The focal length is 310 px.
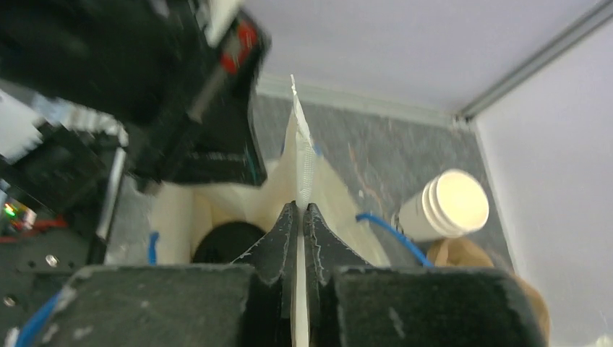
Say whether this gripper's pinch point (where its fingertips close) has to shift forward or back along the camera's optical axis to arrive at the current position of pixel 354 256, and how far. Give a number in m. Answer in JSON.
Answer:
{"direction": "back", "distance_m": 0.064}

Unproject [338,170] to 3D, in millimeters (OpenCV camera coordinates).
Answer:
(61, -7, 571)

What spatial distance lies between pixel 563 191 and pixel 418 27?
0.40 meters

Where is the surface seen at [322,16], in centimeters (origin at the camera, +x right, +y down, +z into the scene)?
(3.1, -27.2, 53.4)

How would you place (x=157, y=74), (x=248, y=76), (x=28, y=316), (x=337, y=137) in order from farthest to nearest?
(x=337, y=137)
(x=28, y=316)
(x=248, y=76)
(x=157, y=74)

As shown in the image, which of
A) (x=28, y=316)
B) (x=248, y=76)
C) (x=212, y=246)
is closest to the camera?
(x=248, y=76)

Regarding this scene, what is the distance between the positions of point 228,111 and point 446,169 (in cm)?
58.9

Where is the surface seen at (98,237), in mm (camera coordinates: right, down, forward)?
(-269, 82, 403)

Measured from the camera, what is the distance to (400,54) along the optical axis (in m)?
0.62

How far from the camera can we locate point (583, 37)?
55.5 cm

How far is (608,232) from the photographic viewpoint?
0.50 m

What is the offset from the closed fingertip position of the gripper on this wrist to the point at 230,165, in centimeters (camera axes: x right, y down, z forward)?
(-4.8, -2.3, 5.7)

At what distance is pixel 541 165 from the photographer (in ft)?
1.99

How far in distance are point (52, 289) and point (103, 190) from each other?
13.1 centimetres

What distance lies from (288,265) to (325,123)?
21.30 inches

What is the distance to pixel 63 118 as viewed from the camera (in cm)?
45.7

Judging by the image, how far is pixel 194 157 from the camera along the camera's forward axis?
18.6 cm

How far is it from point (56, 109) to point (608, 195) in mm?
872

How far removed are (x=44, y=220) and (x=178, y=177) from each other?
0.32 meters

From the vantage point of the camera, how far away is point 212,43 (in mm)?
129

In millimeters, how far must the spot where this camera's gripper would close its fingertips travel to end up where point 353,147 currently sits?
467

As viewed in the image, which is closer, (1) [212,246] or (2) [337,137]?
(1) [212,246]

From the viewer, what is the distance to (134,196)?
0.44m

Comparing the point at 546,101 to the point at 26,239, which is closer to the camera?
the point at 26,239

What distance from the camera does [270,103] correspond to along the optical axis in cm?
58.3

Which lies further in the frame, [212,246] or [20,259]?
[20,259]

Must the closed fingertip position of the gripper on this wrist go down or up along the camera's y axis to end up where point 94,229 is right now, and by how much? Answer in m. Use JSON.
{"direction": "down", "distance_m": 0.055}
